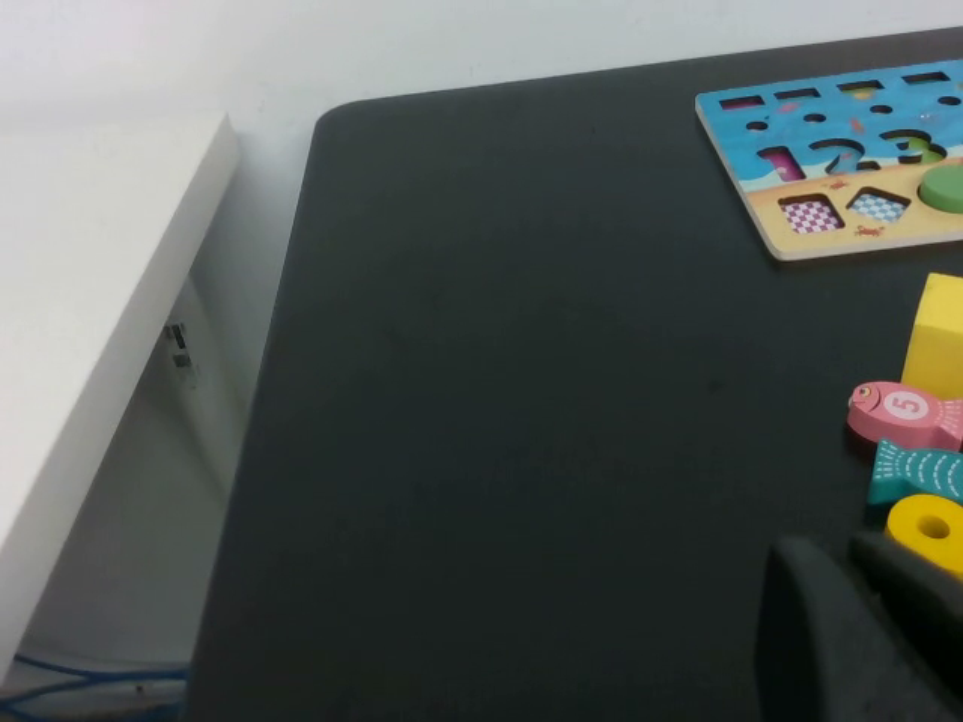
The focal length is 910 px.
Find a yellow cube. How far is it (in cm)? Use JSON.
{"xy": [935, 354], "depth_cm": 36.5}
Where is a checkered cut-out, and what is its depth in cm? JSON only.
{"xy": [810, 217], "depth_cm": 48.9}
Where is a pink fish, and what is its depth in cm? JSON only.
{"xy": [905, 414], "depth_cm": 35.9}
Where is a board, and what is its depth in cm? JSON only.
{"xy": [831, 158], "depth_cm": 53.1}
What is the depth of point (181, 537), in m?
0.84
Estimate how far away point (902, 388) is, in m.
0.37
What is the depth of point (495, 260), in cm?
49.5
